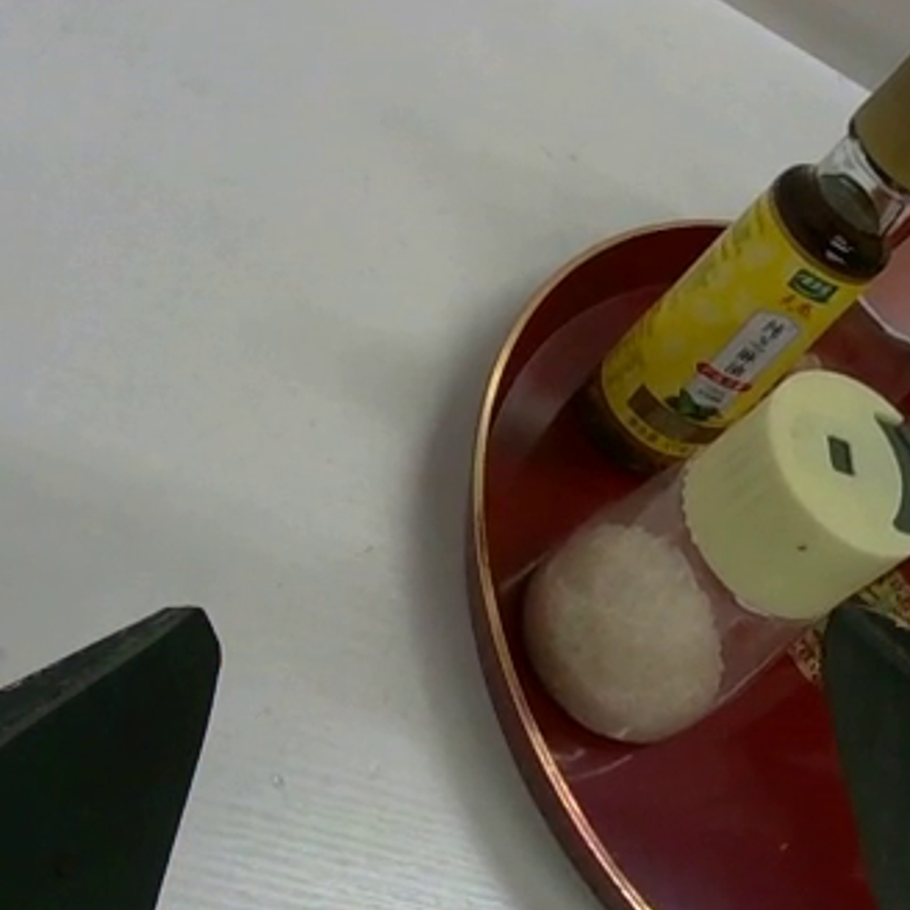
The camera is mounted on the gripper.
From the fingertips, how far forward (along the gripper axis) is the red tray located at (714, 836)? Approximately 3.8 cm.
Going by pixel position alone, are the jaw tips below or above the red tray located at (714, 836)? The jaw tips appear above the red tray located at (714, 836) in the photo.
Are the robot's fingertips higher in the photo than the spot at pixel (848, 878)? Yes.
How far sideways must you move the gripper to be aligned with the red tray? I'd say 5.1 cm to the right.
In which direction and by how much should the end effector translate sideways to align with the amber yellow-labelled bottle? About 6.6 cm to the right.
